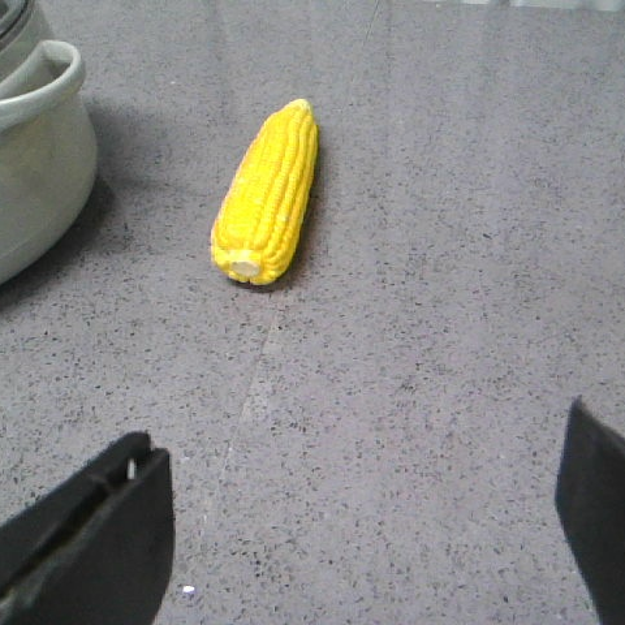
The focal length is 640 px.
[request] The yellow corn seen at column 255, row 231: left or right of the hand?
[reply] My answer: left.
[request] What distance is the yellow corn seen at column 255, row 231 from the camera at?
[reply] The depth is 36.8 centimeters.
